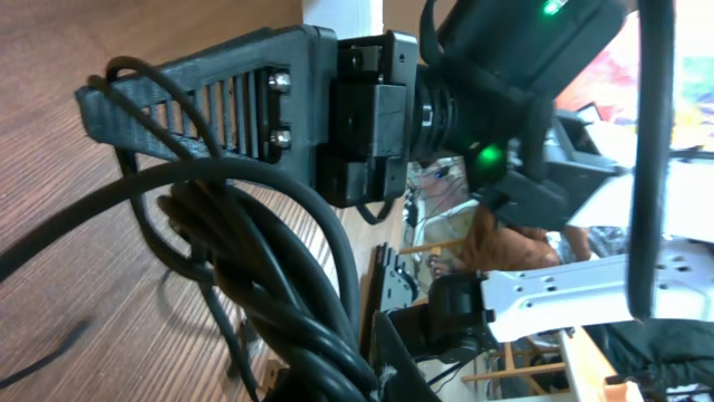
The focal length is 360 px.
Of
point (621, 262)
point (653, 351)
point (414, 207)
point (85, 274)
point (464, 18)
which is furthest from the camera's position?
point (414, 207)

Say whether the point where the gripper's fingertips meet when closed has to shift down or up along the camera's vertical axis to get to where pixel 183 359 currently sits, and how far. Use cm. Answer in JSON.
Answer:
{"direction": "down", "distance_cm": 9.2}

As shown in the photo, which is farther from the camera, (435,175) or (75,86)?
(435,175)

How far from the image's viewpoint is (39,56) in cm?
29.1

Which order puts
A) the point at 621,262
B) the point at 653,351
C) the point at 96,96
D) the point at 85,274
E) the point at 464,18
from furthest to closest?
the point at 653,351, the point at 621,262, the point at 85,274, the point at 464,18, the point at 96,96

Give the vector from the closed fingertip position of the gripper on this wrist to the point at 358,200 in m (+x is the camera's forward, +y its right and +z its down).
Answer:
(0.048, 0.001, -0.034)

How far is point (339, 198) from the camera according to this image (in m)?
0.142

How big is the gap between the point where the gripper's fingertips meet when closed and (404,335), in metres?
0.356

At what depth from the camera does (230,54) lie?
124 mm

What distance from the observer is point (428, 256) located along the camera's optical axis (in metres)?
2.094

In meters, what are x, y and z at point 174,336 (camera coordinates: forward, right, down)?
(0.290, -0.148, 0.109)

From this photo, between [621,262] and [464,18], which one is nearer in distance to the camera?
[464,18]

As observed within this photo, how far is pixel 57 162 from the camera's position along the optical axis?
0.272 meters

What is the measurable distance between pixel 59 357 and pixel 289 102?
236 millimetres

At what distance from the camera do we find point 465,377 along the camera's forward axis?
2301 mm

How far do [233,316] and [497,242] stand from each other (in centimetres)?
142.0

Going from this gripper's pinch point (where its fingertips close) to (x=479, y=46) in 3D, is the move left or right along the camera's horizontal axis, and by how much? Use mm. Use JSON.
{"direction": "right", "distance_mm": 57}

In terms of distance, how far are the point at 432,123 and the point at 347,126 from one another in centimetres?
5.0

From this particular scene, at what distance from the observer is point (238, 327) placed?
33.3 cm

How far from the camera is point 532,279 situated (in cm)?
36.8

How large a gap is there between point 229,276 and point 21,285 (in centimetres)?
23.6

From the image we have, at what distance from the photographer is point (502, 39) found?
0.534 feet

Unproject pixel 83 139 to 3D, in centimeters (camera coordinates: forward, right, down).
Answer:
(29.3, -22.5, -5.2)

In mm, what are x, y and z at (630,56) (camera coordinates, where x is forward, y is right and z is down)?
(1861, 1421, -758)

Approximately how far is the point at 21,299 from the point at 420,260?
6.677 feet

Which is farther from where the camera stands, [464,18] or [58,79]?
[58,79]

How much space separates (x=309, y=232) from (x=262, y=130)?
307mm
